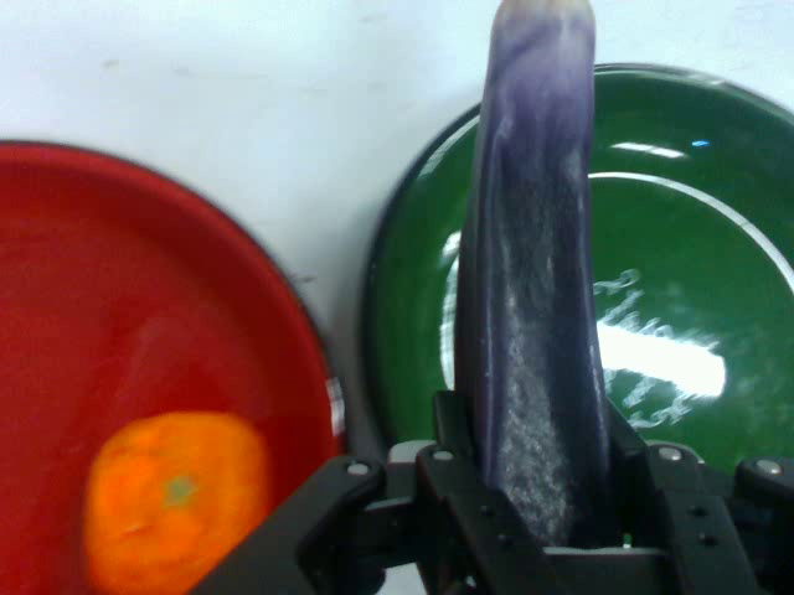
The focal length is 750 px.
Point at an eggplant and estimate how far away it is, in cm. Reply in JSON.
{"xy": [527, 360], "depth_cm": 15.8}
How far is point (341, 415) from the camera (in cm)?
24.9
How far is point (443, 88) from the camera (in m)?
0.332
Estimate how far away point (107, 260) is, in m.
0.291
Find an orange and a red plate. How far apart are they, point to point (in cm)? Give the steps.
Orange: at (178, 484), depth ≈ 22.6 cm
Red plate: at (144, 306), depth ≈ 28.8 cm
Difference across the image ≈ 6.1 cm
Depth difference = 28.8 - 22.6 = 6.2 cm
Straight-line distance = sqrt(difference across the image^2 + depth difference^2) = sqrt(6.1^2 + 6.2^2) = 8.7 cm
